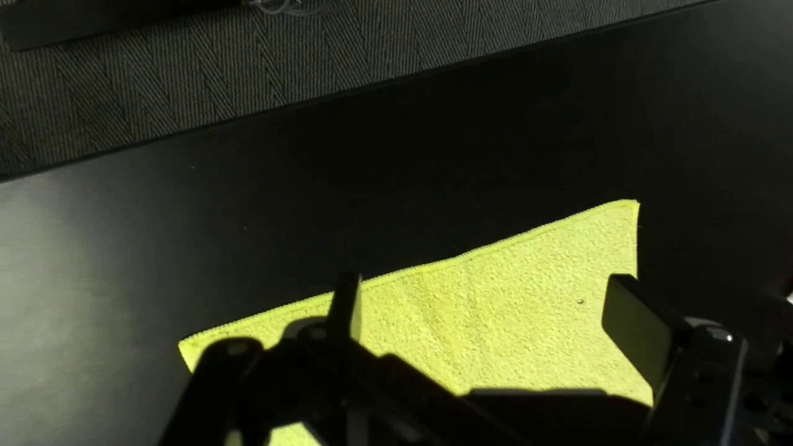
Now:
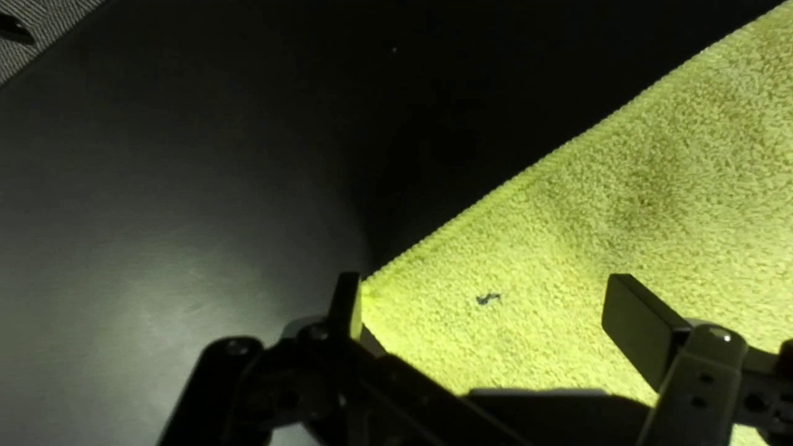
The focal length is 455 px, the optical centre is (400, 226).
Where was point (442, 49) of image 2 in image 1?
[266, 230]
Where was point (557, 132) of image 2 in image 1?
[314, 281]
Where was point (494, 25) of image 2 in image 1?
[295, 227]
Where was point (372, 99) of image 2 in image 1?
[222, 242]
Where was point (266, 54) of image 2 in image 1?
[169, 206]
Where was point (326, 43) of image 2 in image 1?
[205, 210]
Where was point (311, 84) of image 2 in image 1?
[190, 227]
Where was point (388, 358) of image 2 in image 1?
on the gripper
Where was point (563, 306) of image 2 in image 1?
hidden
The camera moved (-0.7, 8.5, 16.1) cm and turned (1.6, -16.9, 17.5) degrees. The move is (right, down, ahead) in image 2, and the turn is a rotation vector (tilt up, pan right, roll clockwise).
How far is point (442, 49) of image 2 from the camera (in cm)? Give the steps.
Same point in image 1: (266, 230)
Lens distortion: small
Corrected for the turn = (266, 230) rotated by (-1.6, 16.9, -17.5) degrees = (411, 261)
Parallax in y = 261 − 49 = 212 px
Pixels from centre = 261 − 226 = 35 px
Depth = (focal length × move down − pixels from centre × move ahead) / parallax = (455 × 8.5 − 35 × 16.1) / 212 = (3867.5 − 563.5) / 212 = 3304 / 212 = 15.6 cm
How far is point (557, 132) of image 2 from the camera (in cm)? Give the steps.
Same point in image 1: (314, 281)
Lens distortion: small
Corrected for the turn = (314, 281) rotated by (-1.6, 16.9, -17.5) degrees = (470, 296)
Parallax in y = 296 − 132 = 164 px
Pixels from centre = 296 − 226 = 70 px
Depth = (focal length × move down − pixels from centre × move ahead) / parallax = (455 × 8.5 − 70 × 16.1) / 164 = (3867.5 − 1127) / 164 = 2740.5 / 164 = 16.7 cm
